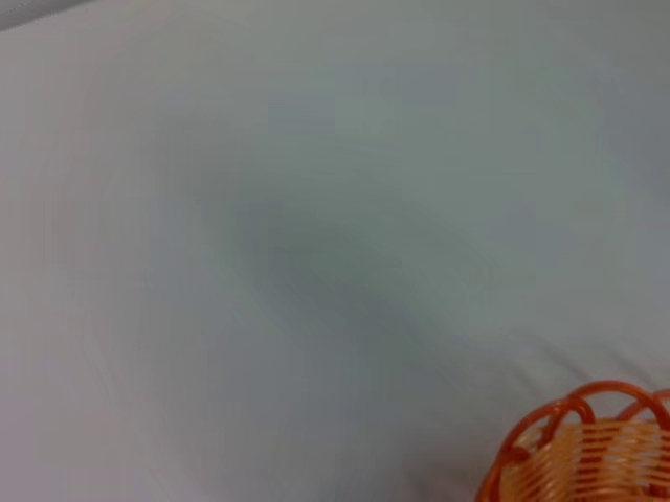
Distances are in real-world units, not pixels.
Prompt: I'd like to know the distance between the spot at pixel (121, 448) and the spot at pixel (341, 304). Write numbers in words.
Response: One hundred six millimetres

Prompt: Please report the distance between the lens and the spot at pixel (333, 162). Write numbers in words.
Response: Three hundred thirty millimetres

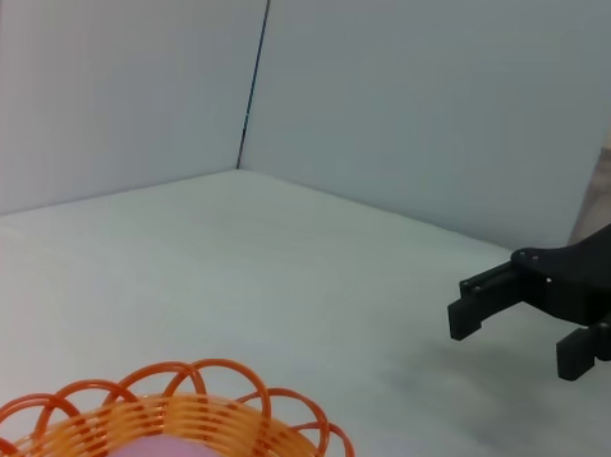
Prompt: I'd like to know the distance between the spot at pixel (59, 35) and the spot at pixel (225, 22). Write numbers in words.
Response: Two hundred fifty-nine millimetres

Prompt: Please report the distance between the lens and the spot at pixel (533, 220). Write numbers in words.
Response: Eight hundred ninety-eight millimetres

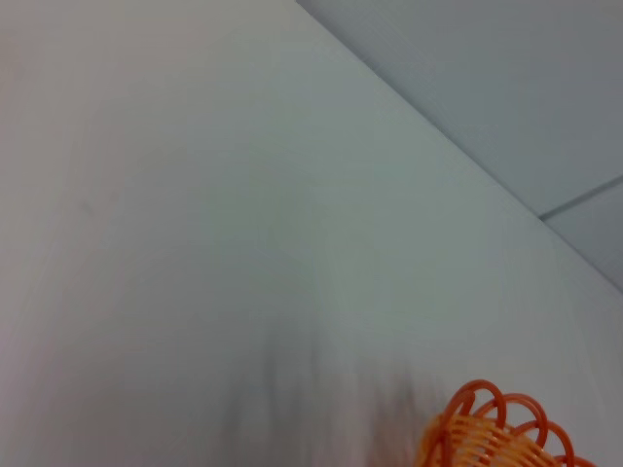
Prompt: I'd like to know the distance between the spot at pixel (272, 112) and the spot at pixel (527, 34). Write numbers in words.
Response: Two hundred two millimetres

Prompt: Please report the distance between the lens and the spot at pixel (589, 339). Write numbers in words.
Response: Five hundred forty-eight millimetres

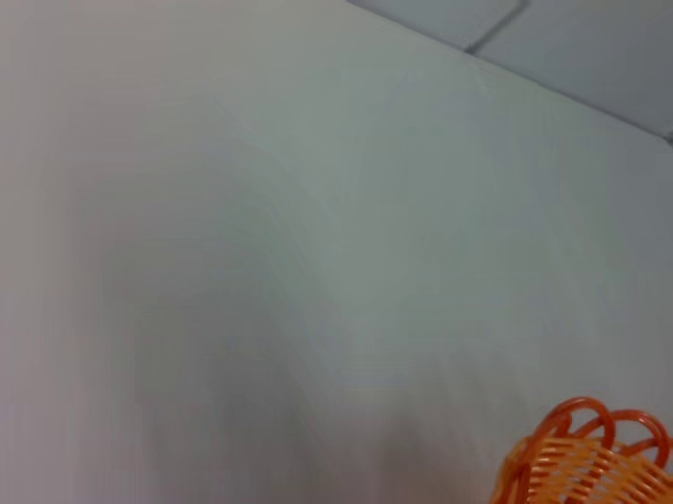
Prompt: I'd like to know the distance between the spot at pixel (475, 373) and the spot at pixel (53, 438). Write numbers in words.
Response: Two hundred nineteen millimetres

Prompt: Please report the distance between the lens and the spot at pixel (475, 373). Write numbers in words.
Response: Three hundred fifty millimetres

